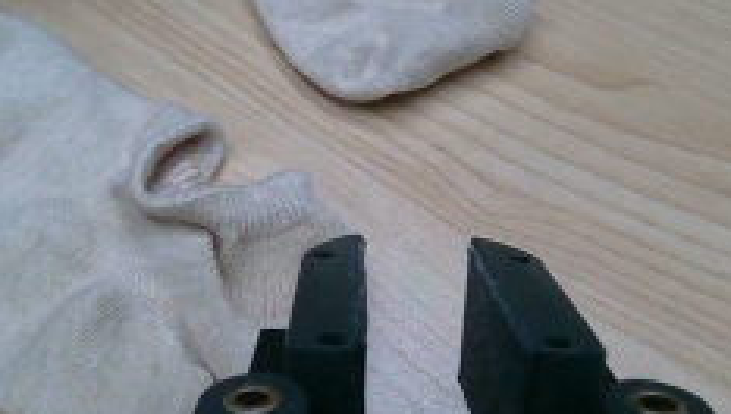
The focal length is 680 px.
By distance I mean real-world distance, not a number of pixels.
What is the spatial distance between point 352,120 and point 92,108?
0.223ft

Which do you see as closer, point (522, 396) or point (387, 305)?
point (522, 396)

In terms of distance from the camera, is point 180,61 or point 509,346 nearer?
point 509,346

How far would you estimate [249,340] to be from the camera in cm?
12.5

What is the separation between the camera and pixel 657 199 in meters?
0.166

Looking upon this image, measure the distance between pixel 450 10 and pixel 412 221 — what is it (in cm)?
7.7

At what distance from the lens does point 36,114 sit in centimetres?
17.6

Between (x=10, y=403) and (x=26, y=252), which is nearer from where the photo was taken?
(x=10, y=403)

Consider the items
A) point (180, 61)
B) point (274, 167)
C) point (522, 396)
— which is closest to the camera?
point (522, 396)

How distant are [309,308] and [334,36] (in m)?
0.136

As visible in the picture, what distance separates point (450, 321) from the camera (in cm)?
14.0

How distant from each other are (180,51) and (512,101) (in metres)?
0.097

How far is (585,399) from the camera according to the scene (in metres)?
0.072

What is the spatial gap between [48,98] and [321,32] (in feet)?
0.254

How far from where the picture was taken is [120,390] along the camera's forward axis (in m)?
0.127

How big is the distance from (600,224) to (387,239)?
0.051m

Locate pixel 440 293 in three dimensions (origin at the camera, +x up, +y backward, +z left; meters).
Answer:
(-0.019, -0.145, -0.016)

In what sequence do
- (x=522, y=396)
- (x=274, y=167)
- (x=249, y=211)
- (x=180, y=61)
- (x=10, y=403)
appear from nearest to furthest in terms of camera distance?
(x=522, y=396)
(x=10, y=403)
(x=249, y=211)
(x=274, y=167)
(x=180, y=61)

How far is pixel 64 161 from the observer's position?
0.547 feet

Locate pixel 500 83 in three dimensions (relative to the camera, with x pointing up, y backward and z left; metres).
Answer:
(0.035, -0.197, -0.038)

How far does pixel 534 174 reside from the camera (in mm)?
172

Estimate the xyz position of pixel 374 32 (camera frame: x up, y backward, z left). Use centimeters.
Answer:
(4.9, -20.0, -0.3)

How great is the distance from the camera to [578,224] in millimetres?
160
